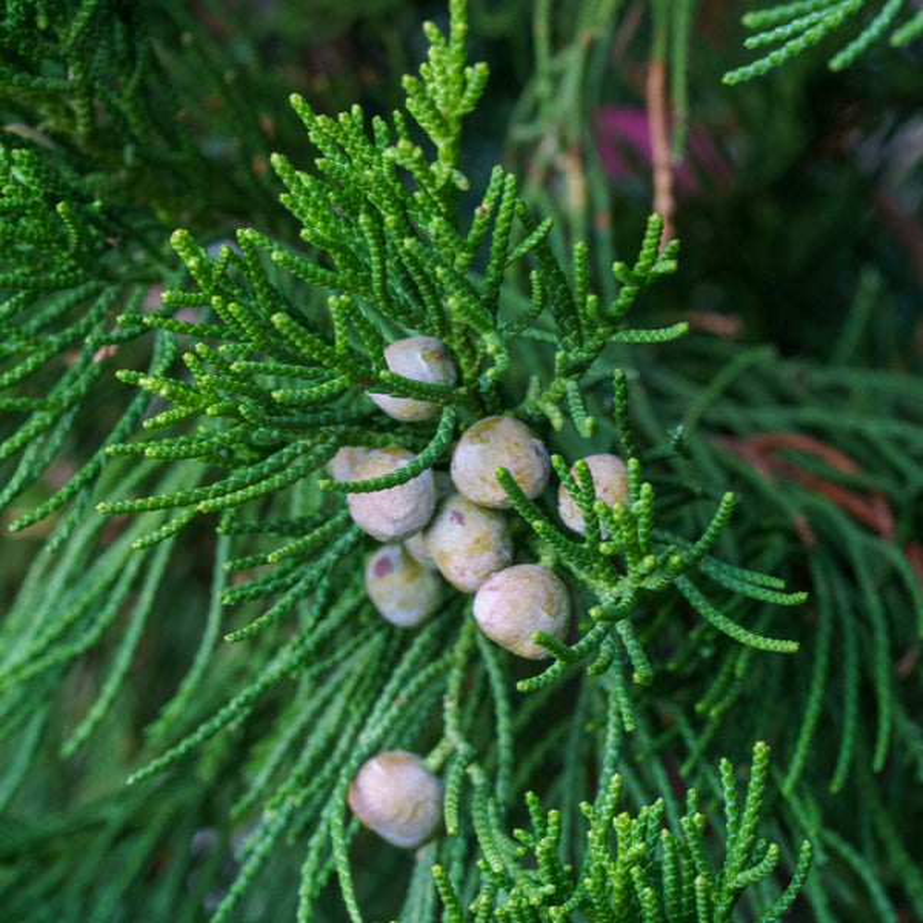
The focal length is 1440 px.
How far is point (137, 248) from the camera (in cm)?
14.1
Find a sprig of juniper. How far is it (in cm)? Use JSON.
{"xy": [636, 566], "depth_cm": 11.1}
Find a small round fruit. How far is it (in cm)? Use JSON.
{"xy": [397, 799], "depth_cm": 12.3}
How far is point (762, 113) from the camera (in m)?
0.212
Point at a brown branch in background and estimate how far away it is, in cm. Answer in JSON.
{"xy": [660, 146], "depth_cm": 17.5}
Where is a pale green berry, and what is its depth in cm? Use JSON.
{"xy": [522, 608], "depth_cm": 11.3}
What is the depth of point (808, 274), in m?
0.224
